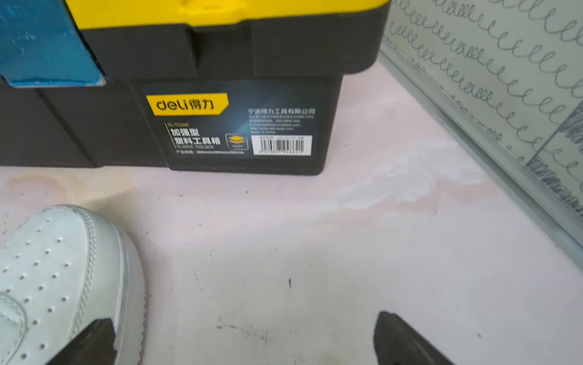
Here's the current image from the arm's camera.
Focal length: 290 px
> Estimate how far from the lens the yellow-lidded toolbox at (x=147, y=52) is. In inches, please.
5.2 inches
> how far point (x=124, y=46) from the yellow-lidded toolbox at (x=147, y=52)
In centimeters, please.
1.2 centimeters
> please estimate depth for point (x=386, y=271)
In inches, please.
7.8 inches
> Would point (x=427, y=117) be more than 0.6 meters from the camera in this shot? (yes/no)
No
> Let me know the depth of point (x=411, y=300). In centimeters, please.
19.0 centimeters
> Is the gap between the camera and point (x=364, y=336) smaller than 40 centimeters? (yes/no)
Yes
